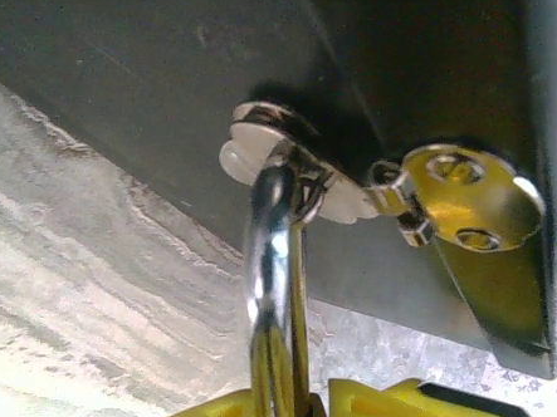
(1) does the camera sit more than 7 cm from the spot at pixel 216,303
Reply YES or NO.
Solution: YES
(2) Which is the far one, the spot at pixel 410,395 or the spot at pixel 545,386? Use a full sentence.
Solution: Between the spot at pixel 410,395 and the spot at pixel 545,386, the greater distance from the camera belongs to the spot at pixel 545,386.
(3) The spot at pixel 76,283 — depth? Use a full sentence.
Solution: The spot at pixel 76,283 appears at a camera distance of 11.3 cm.
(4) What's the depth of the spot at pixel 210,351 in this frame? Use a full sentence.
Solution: In camera coordinates, the spot at pixel 210,351 has a depth of 15.7 cm.
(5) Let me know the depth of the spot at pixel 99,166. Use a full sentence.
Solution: The estimated depth of the spot at pixel 99,166 from the camera is 11.2 cm.
